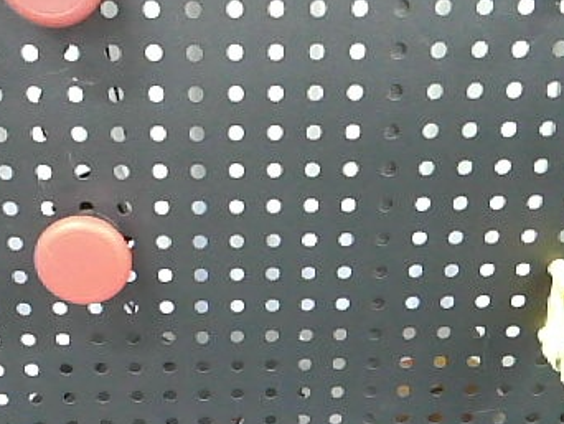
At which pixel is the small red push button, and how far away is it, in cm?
(81, 259), 32.6 cm
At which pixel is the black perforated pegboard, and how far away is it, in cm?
(320, 310), 36.7 cm
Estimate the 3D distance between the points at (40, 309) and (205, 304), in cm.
7.3
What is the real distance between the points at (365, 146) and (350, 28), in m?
0.05
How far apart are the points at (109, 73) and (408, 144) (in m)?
0.12
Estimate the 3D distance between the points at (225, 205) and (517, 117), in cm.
12.4
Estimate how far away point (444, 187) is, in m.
0.34
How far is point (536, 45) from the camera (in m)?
0.32
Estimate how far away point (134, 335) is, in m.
0.37
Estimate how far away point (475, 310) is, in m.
0.37
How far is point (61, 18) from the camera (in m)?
0.29
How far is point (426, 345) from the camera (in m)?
0.38
